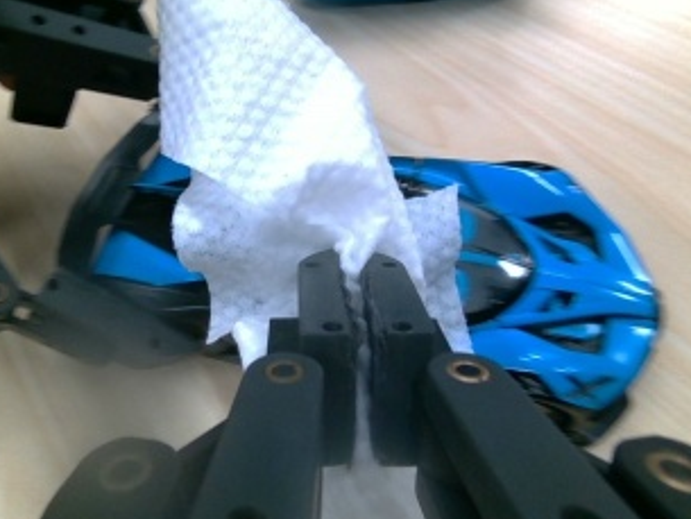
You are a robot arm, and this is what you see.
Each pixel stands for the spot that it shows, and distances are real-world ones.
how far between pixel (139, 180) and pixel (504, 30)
165 mm
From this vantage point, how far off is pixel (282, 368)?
68 mm
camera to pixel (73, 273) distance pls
120 mm
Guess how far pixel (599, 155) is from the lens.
171 mm
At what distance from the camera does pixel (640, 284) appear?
122 mm
